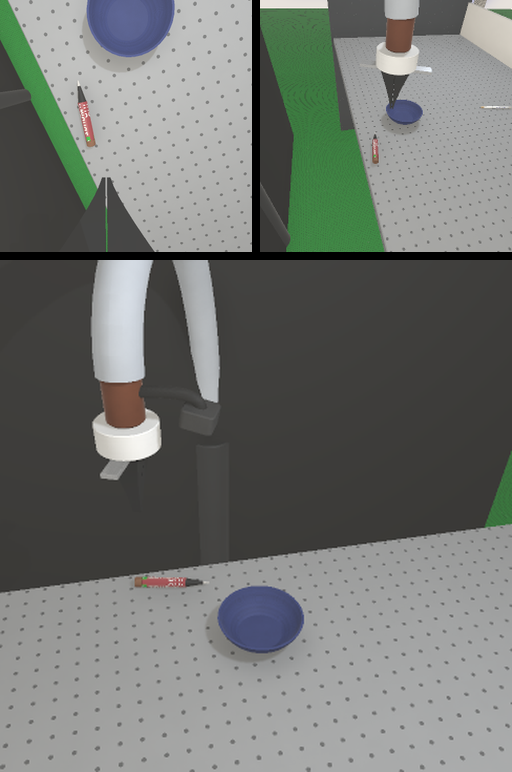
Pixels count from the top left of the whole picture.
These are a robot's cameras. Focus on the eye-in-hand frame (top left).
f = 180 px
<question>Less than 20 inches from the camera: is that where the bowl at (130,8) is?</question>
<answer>yes</answer>
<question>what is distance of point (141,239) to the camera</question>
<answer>8 centimeters</answer>
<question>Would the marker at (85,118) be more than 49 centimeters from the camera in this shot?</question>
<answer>no</answer>
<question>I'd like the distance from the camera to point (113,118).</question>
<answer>30 centimeters</answer>
